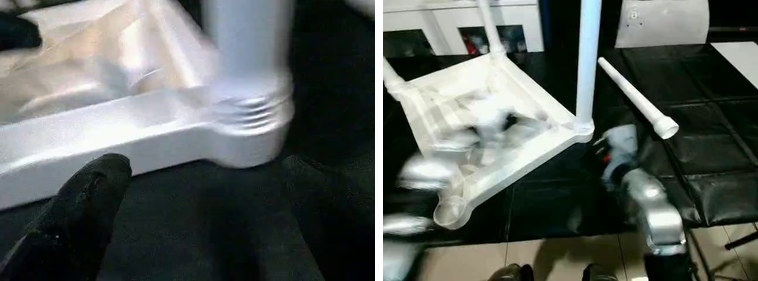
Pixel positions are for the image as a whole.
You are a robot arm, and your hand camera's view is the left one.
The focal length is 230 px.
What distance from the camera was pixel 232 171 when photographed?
247mm

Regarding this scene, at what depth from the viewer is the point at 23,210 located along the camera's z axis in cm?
24.8

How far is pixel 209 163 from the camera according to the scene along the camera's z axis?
25.7cm
